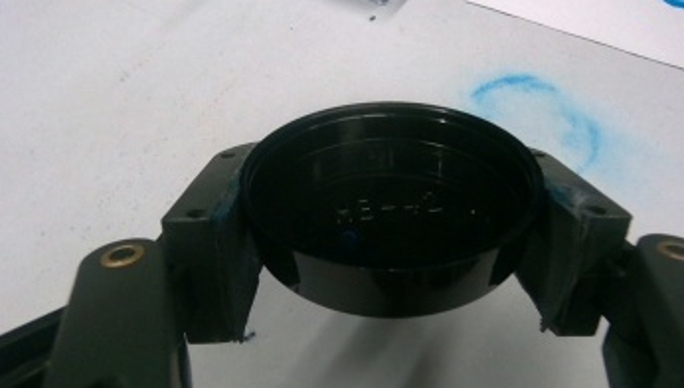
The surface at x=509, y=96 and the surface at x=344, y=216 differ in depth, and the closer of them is the surface at x=344, y=216.
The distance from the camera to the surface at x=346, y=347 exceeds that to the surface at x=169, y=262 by 5.1cm.
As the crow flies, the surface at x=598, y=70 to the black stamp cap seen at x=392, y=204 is 11.7cm.
